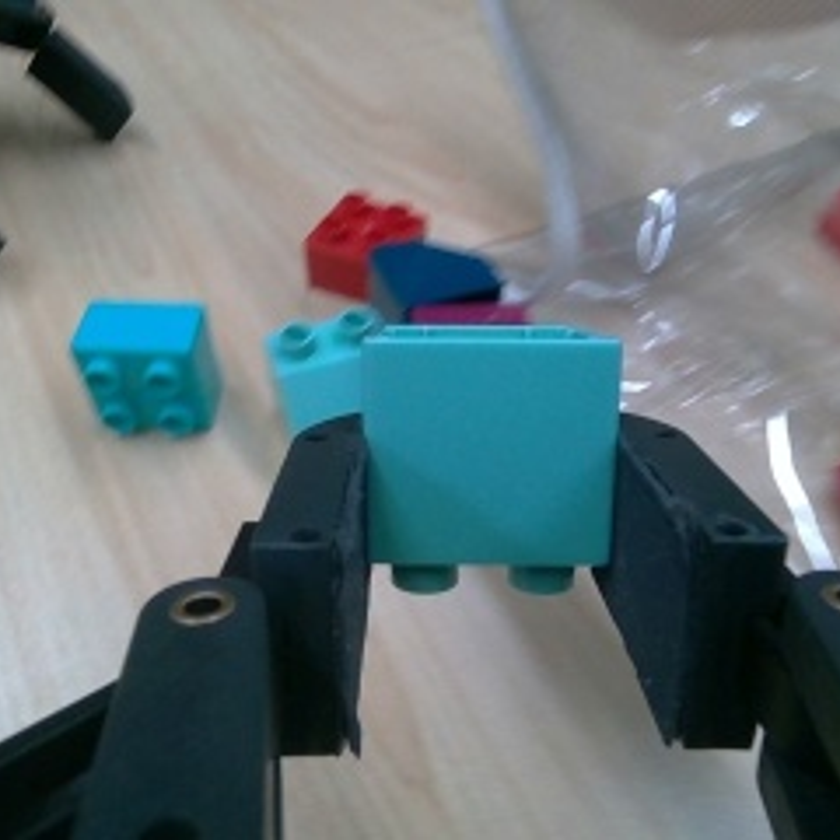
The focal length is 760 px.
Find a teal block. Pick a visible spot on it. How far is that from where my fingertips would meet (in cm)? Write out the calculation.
Where the fingertips would meet: pixel (482, 464), depth ≈ 11.2 cm
Teal block: pixel (488, 449), depth ≈ 9.7 cm
Ahead = object depth - fingertip depth = 9.7 - 11.2 = -1.5 cm
Right of the fingertips ≈ 0.0 cm
Down from the fingertips ≈ -0.3 cm
Straight-line distance = √(ahead² + right² + down²) = √((-1.5)² + 0.0² + (-0.3)²) = 1.5 cm
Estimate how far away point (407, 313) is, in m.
0.209
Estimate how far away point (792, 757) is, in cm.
7.0
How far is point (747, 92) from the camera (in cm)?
37.0
